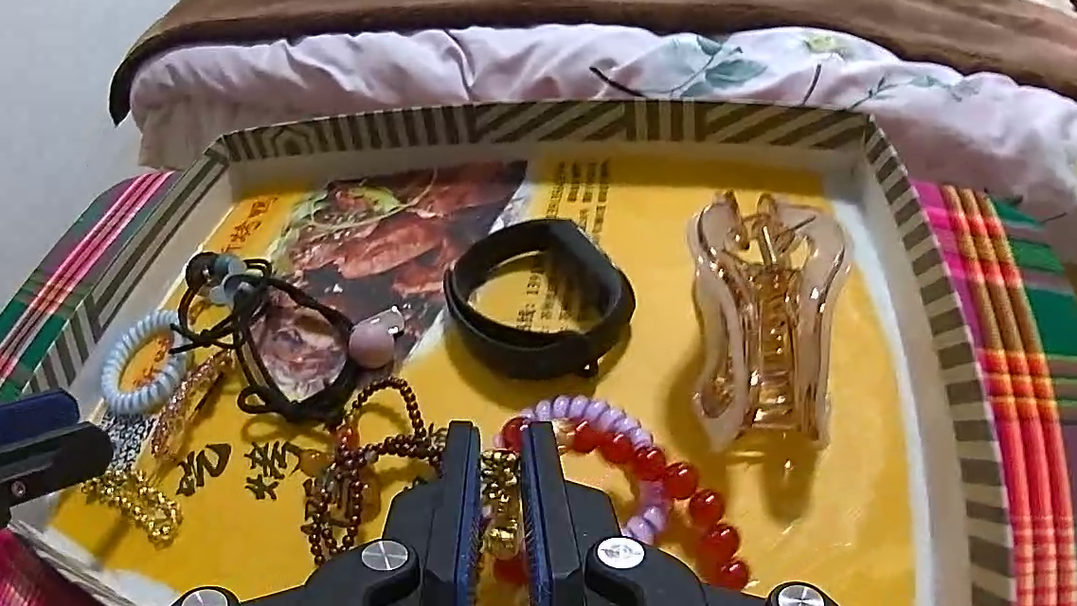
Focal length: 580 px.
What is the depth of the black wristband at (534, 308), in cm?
18.7
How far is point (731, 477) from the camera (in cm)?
14.6
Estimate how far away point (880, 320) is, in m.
0.169
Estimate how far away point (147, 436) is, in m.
0.195
